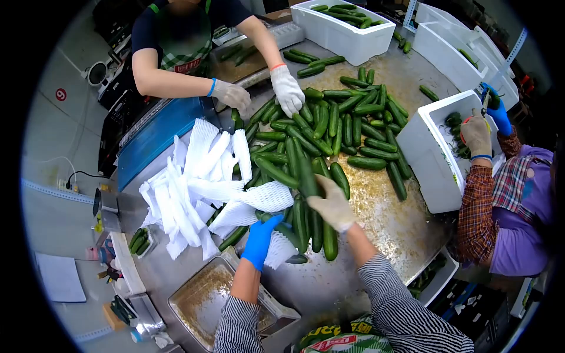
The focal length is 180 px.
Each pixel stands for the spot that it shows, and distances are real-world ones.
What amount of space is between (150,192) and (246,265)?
20.25 inches

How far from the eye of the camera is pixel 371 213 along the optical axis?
1.658ft

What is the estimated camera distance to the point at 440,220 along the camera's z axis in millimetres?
470

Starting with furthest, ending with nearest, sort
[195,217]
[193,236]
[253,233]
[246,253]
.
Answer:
1. [193,236]
2. [195,217]
3. [253,233]
4. [246,253]

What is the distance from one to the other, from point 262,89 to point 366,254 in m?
0.68

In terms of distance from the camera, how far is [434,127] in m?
0.34

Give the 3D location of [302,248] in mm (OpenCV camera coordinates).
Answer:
(21, 186, 455)

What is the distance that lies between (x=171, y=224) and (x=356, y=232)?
0.54 meters

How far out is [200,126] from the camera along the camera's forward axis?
1.508 ft

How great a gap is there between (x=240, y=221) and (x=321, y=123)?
0.37 m

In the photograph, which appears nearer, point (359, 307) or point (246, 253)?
point (246, 253)

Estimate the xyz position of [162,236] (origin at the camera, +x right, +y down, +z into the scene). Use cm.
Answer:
(-58.1, 25.5, 60.6)

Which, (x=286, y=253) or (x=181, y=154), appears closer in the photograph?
(x=286, y=253)

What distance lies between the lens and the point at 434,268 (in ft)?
2.05

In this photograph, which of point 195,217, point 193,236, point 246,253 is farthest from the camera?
point 193,236

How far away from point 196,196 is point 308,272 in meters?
0.40

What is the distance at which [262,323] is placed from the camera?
0.36 metres

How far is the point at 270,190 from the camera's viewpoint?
1.626 ft

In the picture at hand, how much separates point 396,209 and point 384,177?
11.0 centimetres

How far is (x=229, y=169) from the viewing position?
0.52 m

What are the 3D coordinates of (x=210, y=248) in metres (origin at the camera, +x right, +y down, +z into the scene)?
(-0.276, 0.228, 0.515)

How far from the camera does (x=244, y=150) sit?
52.1 cm
